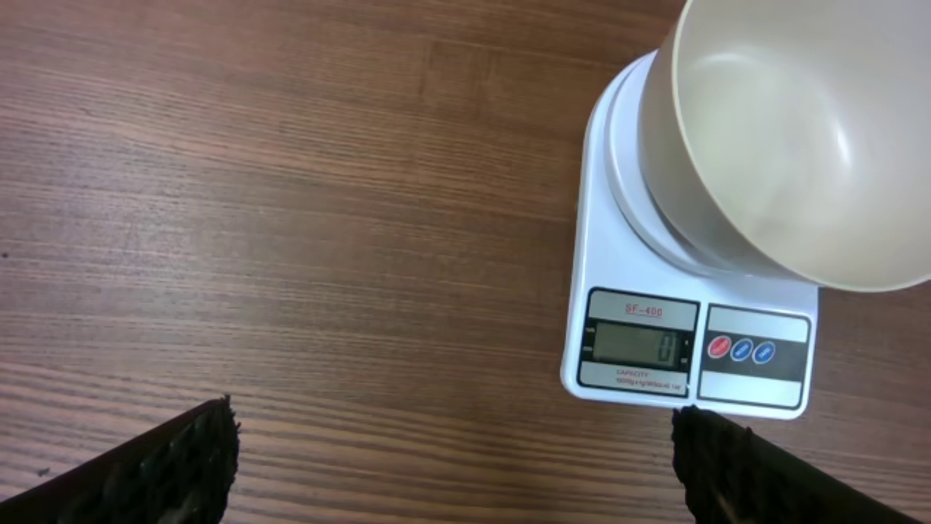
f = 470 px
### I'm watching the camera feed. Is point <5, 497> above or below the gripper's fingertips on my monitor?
Below.

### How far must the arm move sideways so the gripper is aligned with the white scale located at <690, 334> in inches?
5.0 inches to the right.

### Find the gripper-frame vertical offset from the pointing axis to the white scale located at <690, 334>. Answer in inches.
3.2 inches down.

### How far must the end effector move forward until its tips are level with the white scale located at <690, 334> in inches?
6.0 inches.

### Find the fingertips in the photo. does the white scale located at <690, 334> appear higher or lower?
Higher.

